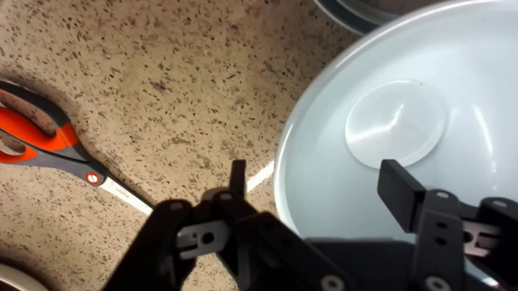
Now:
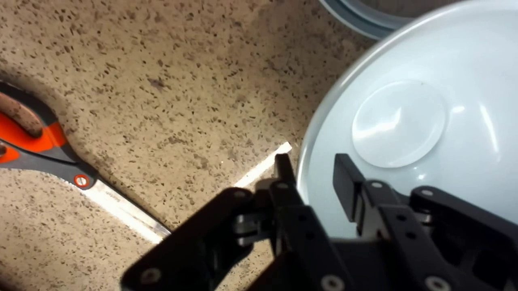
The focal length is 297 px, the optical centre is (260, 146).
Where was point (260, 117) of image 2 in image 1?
[259, 119]
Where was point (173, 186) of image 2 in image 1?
[178, 184]
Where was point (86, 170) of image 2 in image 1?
[97, 168]
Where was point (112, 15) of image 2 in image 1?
[114, 22]
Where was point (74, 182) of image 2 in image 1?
[86, 179]
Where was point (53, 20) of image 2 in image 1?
[61, 27]
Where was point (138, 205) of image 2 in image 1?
[146, 201]
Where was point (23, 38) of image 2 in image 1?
[35, 45]
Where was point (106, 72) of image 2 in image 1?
[111, 76]
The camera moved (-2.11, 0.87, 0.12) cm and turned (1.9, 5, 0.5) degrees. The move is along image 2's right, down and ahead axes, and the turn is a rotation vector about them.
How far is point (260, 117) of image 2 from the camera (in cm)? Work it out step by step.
Match in image 1: (259, 119)
Lens distortion: small
With the camera's turn undone = (259, 119) rotated by (-1.9, -5, -0.5) degrees = (233, 129)
Parallax in x = 233 - 260 = -27 px
Pixels from centre = 233 - 260 = -27 px
Depth = (focal length × move right - pixels from centre × move ahead) / parallax = (297 × (-2.11) - (-27) × 0.12) / (-27) = (-626.67 - (-3.24)) / (-27) = -623.43 / (-27) = 23.1 cm
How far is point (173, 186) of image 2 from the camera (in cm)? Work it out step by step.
Match in image 1: (178, 184)
Lens distortion: small
With the camera's turn undone = (178, 184) rotated by (-1.9, -5, -0.5) degrees = (149, 196)
Parallax in x = 149 - 173 = -24 px
Pixels from centre = 149 - 260 = -111 px
Depth = (focal length × move right - pixels from centre × move ahead) / parallax = (297 × (-2.11) - (-111) × 0.12) / (-24) = (-626.67 - (-13.32)) / (-24) = -613.35 / (-24) = 25.6 cm
